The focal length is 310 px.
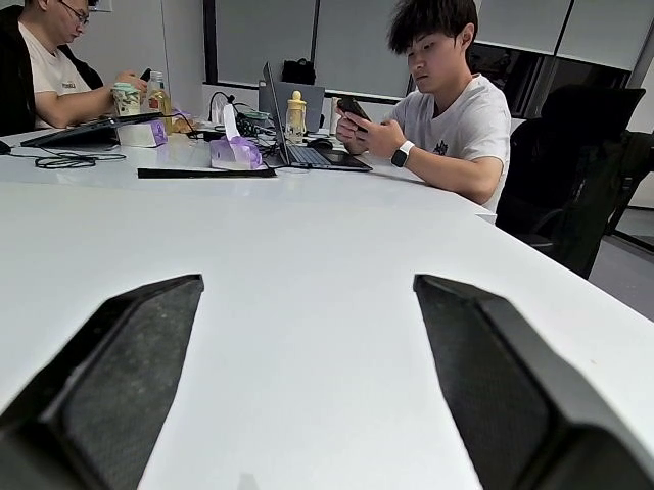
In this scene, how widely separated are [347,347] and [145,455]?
0.17 meters

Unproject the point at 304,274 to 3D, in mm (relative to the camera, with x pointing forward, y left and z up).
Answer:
(320, 17, -11)

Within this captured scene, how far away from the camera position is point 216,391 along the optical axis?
18.7cm

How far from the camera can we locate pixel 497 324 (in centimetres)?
6.3

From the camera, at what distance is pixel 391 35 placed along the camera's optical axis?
0.82 m

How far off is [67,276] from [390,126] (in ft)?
2.36

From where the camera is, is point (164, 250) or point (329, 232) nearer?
point (164, 250)

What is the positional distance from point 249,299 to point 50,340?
13.7 centimetres

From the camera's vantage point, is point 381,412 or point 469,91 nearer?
point 381,412

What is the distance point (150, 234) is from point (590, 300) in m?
0.49

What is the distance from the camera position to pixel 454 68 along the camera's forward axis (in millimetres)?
820

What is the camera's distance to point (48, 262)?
0.954 feet

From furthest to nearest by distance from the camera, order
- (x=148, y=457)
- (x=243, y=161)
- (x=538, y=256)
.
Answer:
(x=243, y=161), (x=538, y=256), (x=148, y=457)

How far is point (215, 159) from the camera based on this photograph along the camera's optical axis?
681mm

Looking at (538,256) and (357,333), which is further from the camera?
(538,256)

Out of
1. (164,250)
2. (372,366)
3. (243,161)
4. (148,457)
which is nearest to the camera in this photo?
(148,457)

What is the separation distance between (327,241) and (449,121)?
689 millimetres

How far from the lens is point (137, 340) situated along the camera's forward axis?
0.222 feet

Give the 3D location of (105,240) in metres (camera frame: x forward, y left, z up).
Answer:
(0.342, 0.235, 0.025)

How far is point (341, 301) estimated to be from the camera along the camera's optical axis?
11.14 inches

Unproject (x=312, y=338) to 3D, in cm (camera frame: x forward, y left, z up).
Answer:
(23.6, 0.6, -5.7)

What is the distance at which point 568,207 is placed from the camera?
0.94 m

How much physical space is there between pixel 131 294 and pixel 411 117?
3.601 ft
